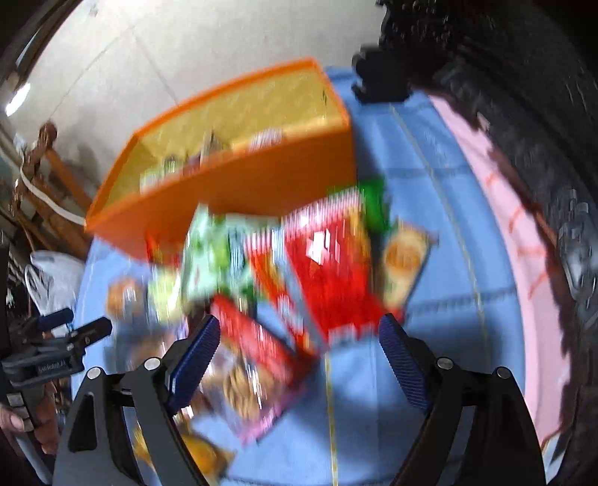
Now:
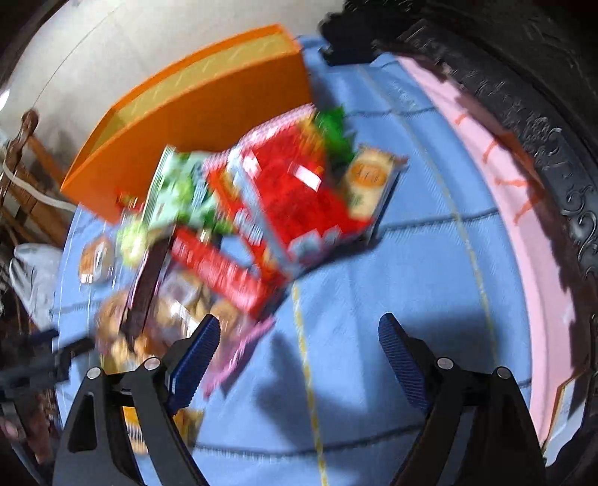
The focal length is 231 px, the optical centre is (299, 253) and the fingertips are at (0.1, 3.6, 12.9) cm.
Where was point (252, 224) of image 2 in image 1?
[294, 312]
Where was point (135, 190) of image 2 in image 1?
[165, 237]
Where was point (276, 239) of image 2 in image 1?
[316, 327]
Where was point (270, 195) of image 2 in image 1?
[313, 287]
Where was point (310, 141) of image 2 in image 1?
[358, 240]
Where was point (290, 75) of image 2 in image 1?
[339, 149]
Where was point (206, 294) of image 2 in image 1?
[244, 361]
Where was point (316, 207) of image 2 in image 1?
[355, 301]
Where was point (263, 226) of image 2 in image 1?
[305, 315]
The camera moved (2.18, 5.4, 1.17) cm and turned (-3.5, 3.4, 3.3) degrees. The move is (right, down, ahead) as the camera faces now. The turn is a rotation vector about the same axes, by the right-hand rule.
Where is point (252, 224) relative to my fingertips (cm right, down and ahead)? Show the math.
In image 1: (294, 312)
Lens distortion: small
With the camera's turn undone = (294, 312) rotated by (3.5, -3.4, -3.3) degrees = (283, 298)
Disparity in y = 298 − 224 = 74 px
Pixels from centre = 298 − 253 = 45 px
Depth = (focal length × move down − pixels from centre × move ahead) ÷ disparity = (231 × 5.4 − 45 × 1.17) ÷ 74 = (1247.4 − 52.65) ÷ 74 = 1194.75 ÷ 74 = 16.1 cm
Right of the camera = (x − centre x) × depth ÷ focal length = (252 − 299) × 16.1 ÷ 231 = -3.3 cm
Down from the camera = (y − centre y) × depth ÷ focal length = (224 − 253) × 16.1 ÷ 231 = -2.0 cm
Offset = (right, down, depth) − fingertips = (-3.3, -2.0, 16.1) − (0.1, 3.6, 12.9) = (-3.4, -5.6, 3.2) cm
Between the fingers? no
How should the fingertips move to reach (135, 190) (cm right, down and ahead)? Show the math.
In image 1: (165, 237)
Lens distortion: too large to triangulate
Depth by eye ≈ 22.1 cm
Right of the camera ≈ -19.9 cm
Down from the camera ≈ -7.7 cm
Offset = (right, down, depth) − fingertips = (-19.9, -7.7, 22.1) − (0.1, 3.6, 12.9) = (-20.0, -11.3, 9.2) cm
Between the fingers? no
